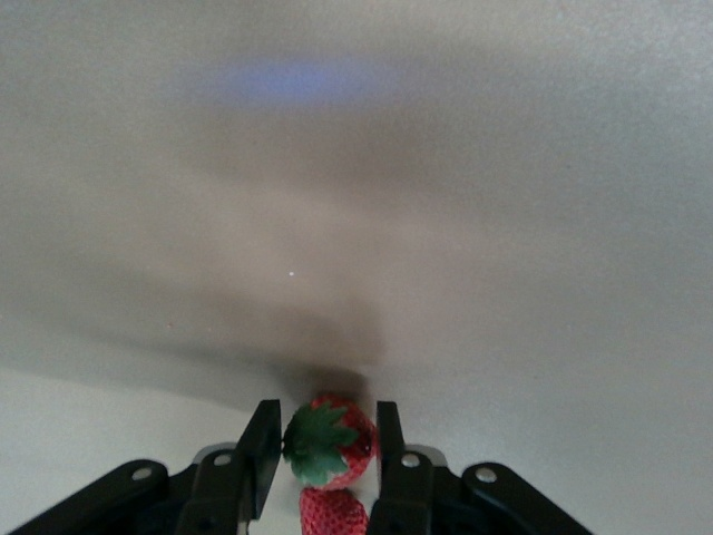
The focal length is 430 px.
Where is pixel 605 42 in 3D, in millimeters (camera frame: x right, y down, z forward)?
(60, -56, 105)

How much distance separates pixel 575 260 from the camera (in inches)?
5.38

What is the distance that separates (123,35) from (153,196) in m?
0.04

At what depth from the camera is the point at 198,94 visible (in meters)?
0.11

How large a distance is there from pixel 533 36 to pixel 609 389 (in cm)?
13.3

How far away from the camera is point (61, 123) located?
11.4cm

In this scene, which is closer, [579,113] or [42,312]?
[579,113]

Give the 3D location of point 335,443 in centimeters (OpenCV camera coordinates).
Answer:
(-0.8, 5.9, 14.6)

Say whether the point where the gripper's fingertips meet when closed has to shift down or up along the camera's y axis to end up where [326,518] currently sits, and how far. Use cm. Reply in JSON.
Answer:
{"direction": "down", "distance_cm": 5.1}

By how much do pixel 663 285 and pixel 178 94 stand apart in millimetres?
159

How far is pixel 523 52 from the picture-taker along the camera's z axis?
10.6 cm

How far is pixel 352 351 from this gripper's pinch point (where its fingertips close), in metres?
0.03

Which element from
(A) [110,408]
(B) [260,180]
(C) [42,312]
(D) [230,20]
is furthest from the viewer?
(A) [110,408]

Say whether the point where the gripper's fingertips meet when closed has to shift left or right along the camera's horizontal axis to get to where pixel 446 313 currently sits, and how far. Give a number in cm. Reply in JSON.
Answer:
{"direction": "right", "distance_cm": 4.0}

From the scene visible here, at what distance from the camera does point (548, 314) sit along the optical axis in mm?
148

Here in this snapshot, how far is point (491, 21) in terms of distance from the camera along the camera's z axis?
0.336 feet

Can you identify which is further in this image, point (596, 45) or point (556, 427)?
point (556, 427)

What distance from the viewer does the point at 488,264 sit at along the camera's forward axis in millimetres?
137

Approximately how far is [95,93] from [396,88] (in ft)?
0.26

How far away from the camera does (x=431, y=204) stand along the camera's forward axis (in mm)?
127

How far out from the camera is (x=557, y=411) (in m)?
0.17

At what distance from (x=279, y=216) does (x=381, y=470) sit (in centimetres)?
8.0

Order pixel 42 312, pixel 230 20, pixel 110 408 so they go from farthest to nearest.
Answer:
pixel 110 408
pixel 42 312
pixel 230 20

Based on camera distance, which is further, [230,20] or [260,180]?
[260,180]

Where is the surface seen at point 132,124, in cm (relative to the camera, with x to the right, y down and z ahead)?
(-6.1, -3.9, 11.5)

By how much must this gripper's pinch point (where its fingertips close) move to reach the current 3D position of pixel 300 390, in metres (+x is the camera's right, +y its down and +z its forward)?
(-0.012, -0.013, 0.003)

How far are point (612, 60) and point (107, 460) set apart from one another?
0.779 feet
